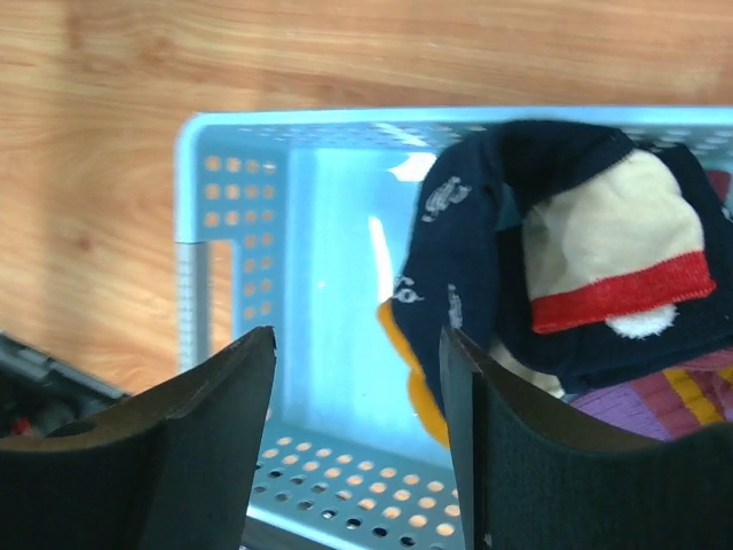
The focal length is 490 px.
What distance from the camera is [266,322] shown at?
31.9 centimetres

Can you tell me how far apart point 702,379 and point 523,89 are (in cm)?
16.5

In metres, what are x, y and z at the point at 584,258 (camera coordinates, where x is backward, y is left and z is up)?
(-0.199, -0.089, 0.007)

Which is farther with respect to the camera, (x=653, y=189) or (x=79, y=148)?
(x=79, y=148)

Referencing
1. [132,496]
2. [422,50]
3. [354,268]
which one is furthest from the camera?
[354,268]

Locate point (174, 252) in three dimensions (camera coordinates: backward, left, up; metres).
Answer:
(-0.375, 0.145, 0.017)

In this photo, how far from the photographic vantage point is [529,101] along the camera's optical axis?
0.257 m

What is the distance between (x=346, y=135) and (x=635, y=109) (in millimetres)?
133

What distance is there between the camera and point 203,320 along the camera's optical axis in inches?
10.67

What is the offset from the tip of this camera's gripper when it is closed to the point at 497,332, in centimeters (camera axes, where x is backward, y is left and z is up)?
(-6.4, -6.0, -0.7)

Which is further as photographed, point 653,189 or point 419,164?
point 419,164

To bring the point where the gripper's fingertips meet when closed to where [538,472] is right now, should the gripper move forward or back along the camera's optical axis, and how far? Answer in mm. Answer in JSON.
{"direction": "back", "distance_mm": 90}

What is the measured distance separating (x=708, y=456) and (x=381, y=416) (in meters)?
0.294

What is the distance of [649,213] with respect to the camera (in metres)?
0.182

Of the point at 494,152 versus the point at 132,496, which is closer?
the point at 132,496

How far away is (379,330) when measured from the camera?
0.310m

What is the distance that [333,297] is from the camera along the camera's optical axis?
0.320m

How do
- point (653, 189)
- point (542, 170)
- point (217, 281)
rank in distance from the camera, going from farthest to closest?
1. point (217, 281)
2. point (542, 170)
3. point (653, 189)

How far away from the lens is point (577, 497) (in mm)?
51

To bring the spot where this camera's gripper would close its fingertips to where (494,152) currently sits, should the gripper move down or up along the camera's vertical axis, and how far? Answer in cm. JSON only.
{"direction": "up", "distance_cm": 6.8}

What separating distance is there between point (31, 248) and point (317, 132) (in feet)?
1.131

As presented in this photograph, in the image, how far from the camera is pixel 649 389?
226mm

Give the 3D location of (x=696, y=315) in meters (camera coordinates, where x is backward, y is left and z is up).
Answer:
(-0.178, -0.122, -0.015)

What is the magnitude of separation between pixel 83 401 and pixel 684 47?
50.9 cm

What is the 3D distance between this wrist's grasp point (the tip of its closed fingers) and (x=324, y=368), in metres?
0.188

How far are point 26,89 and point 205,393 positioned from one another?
0.451m

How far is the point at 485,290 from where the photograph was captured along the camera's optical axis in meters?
0.200
